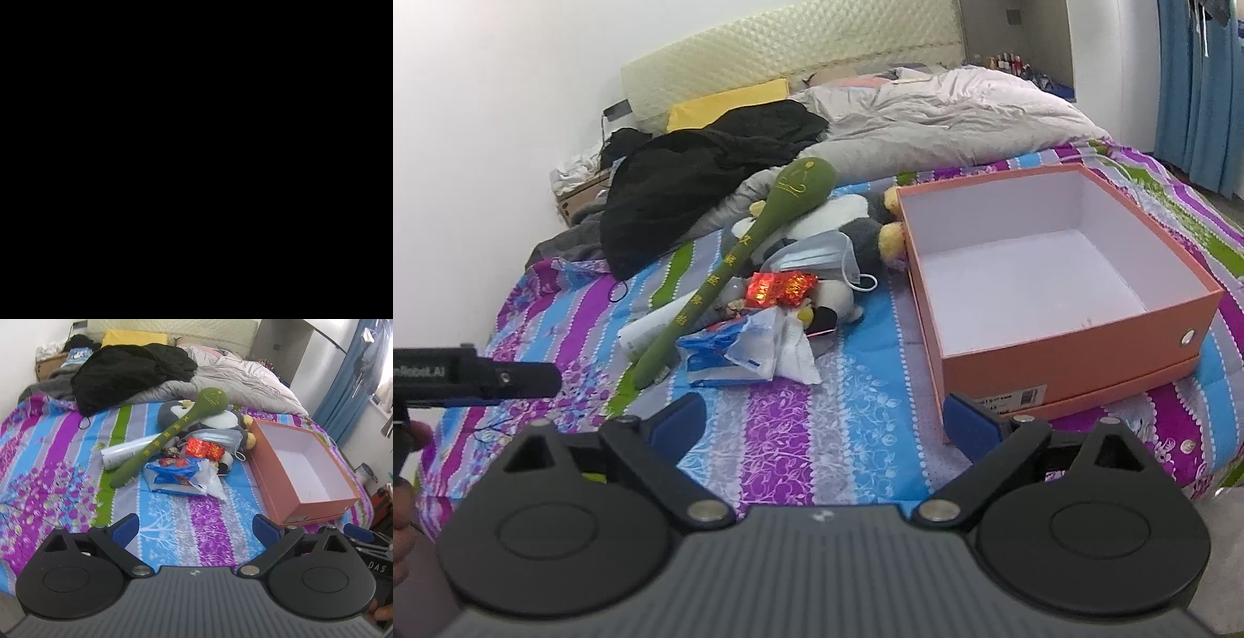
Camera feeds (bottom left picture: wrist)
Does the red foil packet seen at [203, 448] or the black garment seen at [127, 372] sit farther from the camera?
the black garment
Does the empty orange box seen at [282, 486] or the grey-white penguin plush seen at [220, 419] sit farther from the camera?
the grey-white penguin plush
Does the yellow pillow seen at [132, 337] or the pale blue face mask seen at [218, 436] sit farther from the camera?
the yellow pillow
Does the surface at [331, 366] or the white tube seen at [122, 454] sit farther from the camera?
the surface at [331, 366]
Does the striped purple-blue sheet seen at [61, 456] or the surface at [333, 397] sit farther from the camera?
the surface at [333, 397]
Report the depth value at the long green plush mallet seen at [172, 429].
19.3 in
